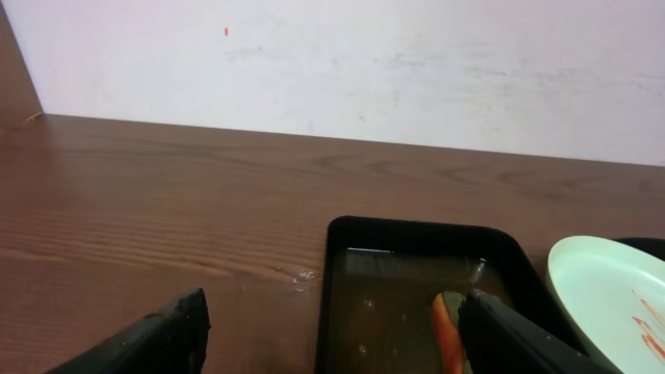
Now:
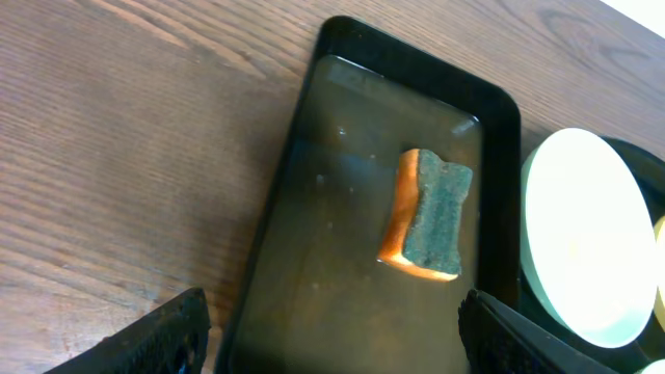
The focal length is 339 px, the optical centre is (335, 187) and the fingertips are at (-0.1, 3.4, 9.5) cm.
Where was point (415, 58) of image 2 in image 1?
[409, 228]
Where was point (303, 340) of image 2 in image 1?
out of view
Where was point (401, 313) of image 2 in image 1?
out of view
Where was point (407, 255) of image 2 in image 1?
out of view
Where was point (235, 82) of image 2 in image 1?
[271, 289]
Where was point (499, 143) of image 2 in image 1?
[512, 270]
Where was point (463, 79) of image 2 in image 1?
[457, 232]
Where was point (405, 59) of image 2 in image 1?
[403, 232]
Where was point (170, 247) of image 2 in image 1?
out of view
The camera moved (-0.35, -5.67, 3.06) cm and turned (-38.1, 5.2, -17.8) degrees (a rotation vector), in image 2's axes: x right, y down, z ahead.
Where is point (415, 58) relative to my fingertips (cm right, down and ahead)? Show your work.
In image 1: (409, 228)
Lens distortion: small
With the camera's turn undone = (409, 228) rotated by (38.1, -5.2, 17.8) degrees = (405, 8)
Disparity in y = 8 − 58 = -50 px
Pixels from centre = 8 − 187 = -179 px
Depth = (focal length × move down − pixels from centre × move ahead) / disparity = (339 × (-5.67) − (-179) × 3.06) / (-50) = (-1922.13 − (-547.74)) / (-50) = -1374.39 / (-50) = 27.5 cm
Right of the camera = (x − centre x) × depth / focal length = (415 − 335) × 27.5 / 339 = 6.5 cm
Down from the camera = (y − centre y) × depth / focal length = (58 − 187) × 27.5 / 339 = -10.5 cm
Offset = (right, down, depth) − fingertips = (6.5, -10.5, 27.5) − (-0.1, 3.4, 9.5) = (6.6, -13.9, 18.0) cm
Would the fingertips close on that exact spot? no
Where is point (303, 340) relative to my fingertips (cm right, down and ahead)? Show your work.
In image 1: out of view, so can't triangulate
Depth by eye ≈ 21.6 cm
Right of the camera = (x − centre x) × depth / focal length = (303 − 335) × 21.6 / 339 = -2.0 cm
Down from the camera = (y − centre y) × depth / focal length = (340 − 187) × 21.6 / 339 = 9.7 cm
Offset = (right, down, depth) − fingertips = (-2.0, 9.7, 21.6) − (-0.1, 3.4, 9.5) = (-1.9, 6.3, 12.1) cm
Would the fingertips close on that exact spot? no
